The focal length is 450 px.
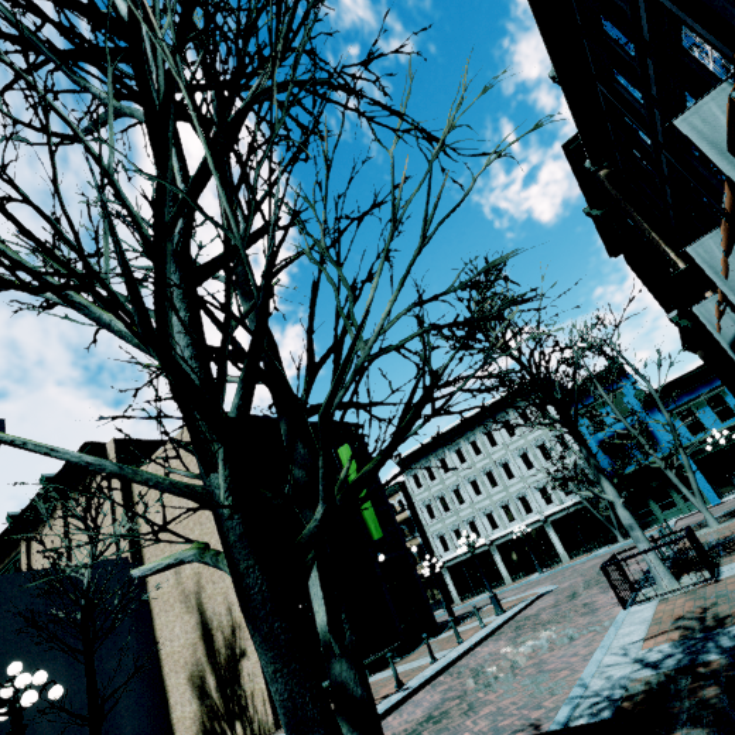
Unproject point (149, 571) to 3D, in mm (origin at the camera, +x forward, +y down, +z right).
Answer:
(2611, 1212, -1286)

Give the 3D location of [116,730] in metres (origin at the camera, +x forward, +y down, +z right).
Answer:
(15.68, 13.17, -9.08)

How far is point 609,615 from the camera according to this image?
1090 centimetres

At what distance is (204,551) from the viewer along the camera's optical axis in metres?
2.49

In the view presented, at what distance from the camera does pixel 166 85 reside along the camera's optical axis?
1876 millimetres

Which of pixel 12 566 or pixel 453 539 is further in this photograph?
pixel 453 539

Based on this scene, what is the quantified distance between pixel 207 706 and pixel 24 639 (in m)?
6.78

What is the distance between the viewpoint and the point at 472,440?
39.1 meters

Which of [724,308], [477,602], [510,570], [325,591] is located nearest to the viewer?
[325,591]

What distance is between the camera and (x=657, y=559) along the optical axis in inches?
417

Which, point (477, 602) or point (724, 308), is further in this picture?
point (477, 602)

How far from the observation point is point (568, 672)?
7.88 m

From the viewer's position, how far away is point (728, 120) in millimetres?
5786

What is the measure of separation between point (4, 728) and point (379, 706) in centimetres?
1250

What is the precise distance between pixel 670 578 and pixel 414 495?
31.9m

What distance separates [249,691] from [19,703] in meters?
8.51

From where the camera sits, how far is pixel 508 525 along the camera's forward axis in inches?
1412

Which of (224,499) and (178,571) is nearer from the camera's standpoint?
(224,499)

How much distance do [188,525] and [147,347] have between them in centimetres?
1882

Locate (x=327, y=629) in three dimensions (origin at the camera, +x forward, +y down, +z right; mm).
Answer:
(2637, 1590, -242)

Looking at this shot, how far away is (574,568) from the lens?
26.4 meters

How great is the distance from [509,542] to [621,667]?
31.4m

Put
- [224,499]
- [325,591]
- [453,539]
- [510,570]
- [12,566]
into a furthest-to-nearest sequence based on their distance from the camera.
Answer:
[453,539], [510,570], [12,566], [325,591], [224,499]
